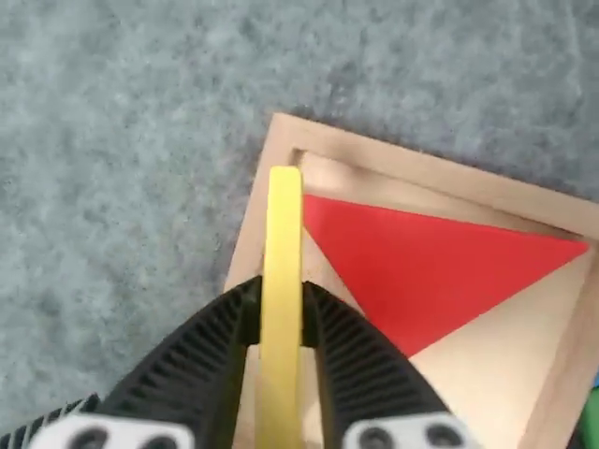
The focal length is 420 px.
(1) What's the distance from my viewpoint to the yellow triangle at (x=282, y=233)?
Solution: 10.8 cm
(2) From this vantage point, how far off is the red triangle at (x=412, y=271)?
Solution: 13.4 cm
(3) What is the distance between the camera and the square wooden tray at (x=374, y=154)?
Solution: 13.4 cm
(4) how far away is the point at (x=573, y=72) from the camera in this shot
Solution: 13.2 cm
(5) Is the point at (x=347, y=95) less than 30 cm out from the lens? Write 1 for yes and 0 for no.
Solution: 1
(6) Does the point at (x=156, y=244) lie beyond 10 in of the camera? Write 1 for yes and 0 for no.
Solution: 0
